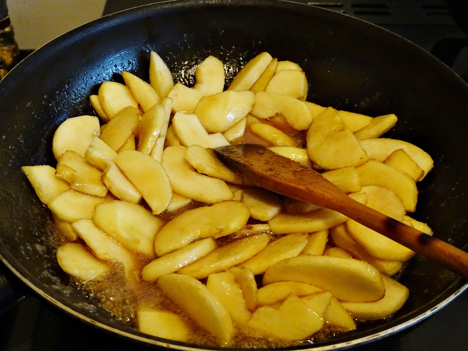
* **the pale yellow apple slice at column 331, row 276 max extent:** 6 centimeters
